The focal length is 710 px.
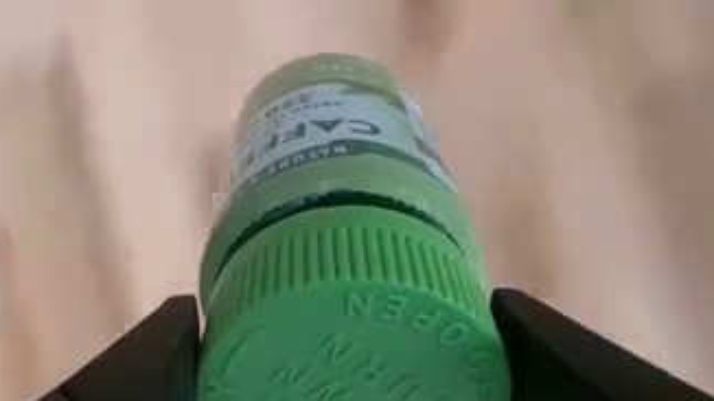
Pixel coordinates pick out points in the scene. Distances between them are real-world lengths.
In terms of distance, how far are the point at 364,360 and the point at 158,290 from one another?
23.3 cm

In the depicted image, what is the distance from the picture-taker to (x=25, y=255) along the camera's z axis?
30.0cm

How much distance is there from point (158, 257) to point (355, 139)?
0.22 meters

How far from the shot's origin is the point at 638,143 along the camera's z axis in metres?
0.31

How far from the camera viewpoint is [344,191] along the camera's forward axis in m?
0.10

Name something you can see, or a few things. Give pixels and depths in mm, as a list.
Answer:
- green bottle (349, 301): 83 mm

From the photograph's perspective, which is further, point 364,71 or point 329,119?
point 364,71

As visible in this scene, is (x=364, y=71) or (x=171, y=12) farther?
(x=171, y=12)

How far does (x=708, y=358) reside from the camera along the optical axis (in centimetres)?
31.2

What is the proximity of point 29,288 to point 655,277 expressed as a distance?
26.9 centimetres

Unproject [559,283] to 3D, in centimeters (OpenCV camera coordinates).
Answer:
(8.4, 3.5, 30.9)

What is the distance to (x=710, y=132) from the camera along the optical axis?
312mm

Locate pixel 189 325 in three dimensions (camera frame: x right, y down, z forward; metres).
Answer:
(-0.022, 0.016, 0.091)

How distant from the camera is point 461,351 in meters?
0.09

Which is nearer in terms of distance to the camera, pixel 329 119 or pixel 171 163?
pixel 329 119

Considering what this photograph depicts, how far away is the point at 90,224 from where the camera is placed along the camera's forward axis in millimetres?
301

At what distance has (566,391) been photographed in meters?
0.08
